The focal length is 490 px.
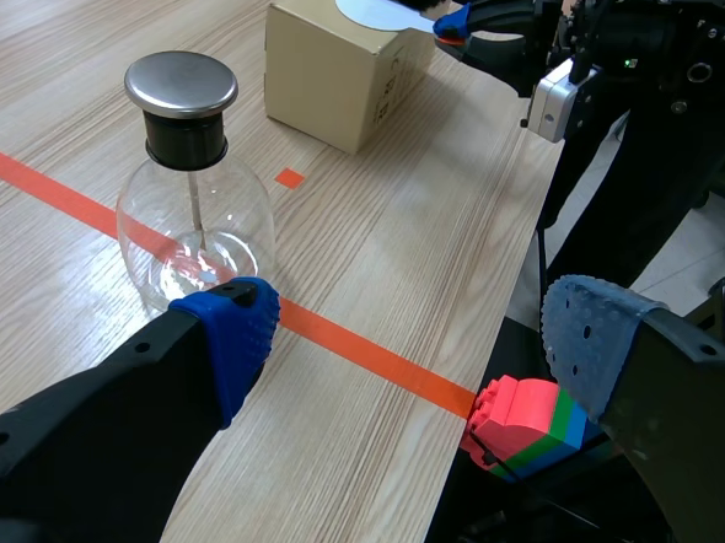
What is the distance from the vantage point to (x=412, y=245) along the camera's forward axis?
39.1cm

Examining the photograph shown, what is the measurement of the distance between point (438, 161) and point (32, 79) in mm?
374

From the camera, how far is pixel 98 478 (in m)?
0.071

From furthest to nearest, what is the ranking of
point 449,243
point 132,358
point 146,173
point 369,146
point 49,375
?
point 369,146, point 449,243, point 49,375, point 146,173, point 132,358

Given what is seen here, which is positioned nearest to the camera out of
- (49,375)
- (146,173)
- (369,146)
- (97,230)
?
(146,173)

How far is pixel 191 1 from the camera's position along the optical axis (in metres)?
0.555

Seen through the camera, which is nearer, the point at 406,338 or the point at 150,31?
the point at 406,338

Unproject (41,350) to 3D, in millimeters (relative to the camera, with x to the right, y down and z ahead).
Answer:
(-197, 49, 297)

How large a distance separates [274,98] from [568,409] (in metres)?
0.348

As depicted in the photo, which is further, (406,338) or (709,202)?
(709,202)

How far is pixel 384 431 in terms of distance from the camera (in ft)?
0.977

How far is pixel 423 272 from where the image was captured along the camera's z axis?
14.84 inches

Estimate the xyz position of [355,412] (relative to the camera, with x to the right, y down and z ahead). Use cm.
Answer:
(-0.4, 8.9, 30.3)

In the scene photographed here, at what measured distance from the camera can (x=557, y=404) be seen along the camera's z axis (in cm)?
27.3

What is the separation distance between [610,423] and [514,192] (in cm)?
37.4

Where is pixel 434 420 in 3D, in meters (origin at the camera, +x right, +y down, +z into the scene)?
(0.046, 0.096, 0.307)

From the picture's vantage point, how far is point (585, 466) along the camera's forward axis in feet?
0.855

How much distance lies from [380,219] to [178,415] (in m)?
0.324

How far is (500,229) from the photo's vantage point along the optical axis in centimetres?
41.7

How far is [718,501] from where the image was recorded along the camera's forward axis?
73mm

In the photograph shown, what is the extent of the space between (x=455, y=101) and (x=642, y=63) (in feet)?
0.688

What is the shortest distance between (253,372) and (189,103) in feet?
0.484
